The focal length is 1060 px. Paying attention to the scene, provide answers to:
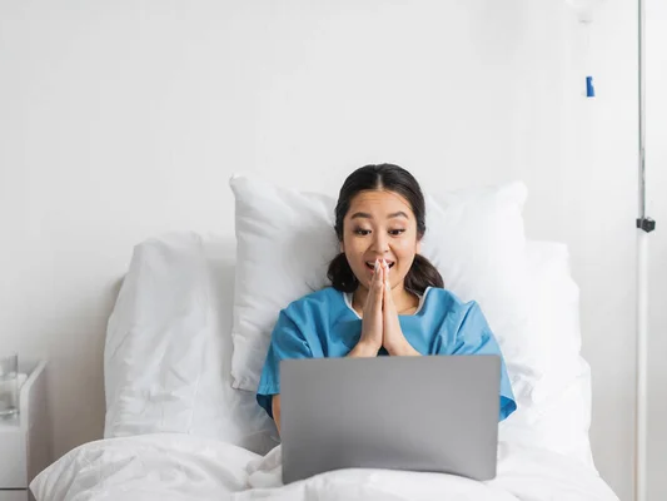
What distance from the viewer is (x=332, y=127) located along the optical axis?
2666 mm

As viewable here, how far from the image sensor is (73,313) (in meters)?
2.65

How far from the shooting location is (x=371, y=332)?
6.72ft

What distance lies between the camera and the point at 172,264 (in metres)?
2.39

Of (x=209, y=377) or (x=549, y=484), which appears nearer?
(x=549, y=484)

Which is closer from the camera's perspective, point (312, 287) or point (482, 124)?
point (312, 287)

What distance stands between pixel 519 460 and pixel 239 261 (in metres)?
0.78

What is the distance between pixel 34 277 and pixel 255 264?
0.67 metres

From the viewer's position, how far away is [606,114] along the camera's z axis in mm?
2713

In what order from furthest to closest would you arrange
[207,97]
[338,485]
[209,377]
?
[207,97]
[209,377]
[338,485]

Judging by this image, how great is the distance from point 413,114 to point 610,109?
0.51 meters

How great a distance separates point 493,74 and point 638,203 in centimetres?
49

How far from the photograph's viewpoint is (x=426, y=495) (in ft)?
5.27

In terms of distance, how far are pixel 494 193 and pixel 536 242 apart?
0.72 ft

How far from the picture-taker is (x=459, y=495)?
1619mm

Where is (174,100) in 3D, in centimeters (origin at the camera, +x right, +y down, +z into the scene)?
(-39, -37, 262)

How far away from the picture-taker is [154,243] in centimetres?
242

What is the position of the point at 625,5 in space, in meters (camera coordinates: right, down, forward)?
(0.74, -0.62, 2.68)

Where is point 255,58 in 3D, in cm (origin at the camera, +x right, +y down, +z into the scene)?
(-19, -48, 264)

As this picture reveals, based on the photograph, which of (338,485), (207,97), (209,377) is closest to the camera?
(338,485)

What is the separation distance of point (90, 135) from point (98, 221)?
211 millimetres

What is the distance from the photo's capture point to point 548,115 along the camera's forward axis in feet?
8.88

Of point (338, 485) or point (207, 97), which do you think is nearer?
point (338, 485)
